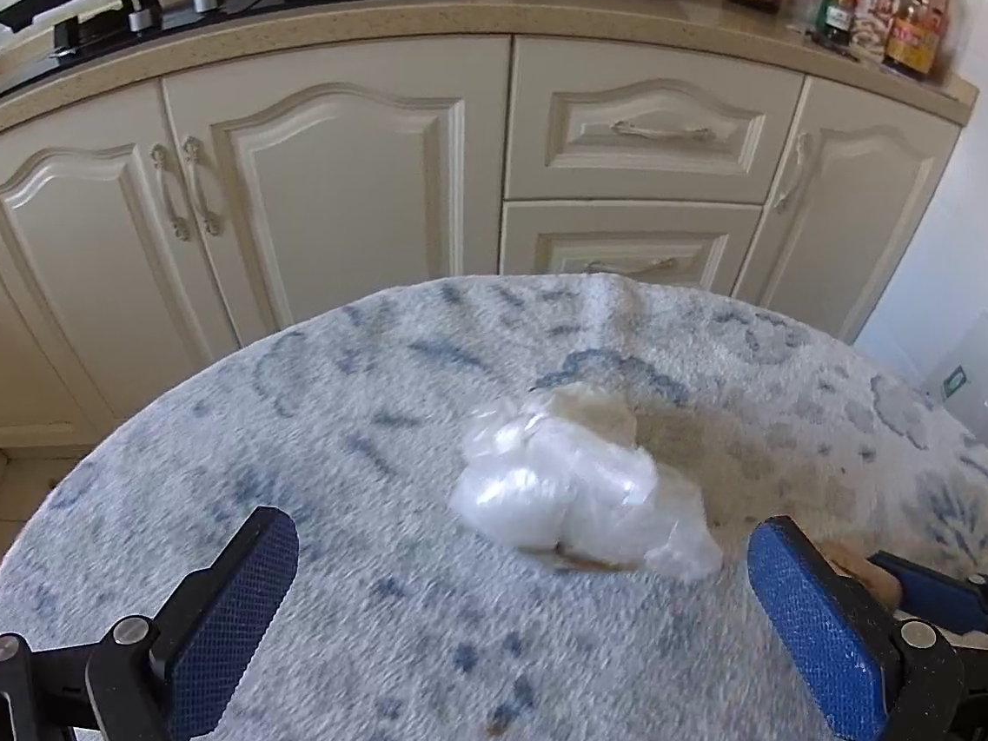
Query: Along the viewing direction, how far away is the blue-flowered white cloth in millimetres?
Result: 149
Query: how wide the white plastic bag is in millimetres?
Result: 71
Query: Need depth of the white plastic bag from the camera. (Unit: millimetres)
Result: 149
Query: I want to know how far the white plastic bag at pixel <559, 481> is from the blue-flowered white cloth at pixel <442, 704>. (Unit: millimetres)
Result: 84
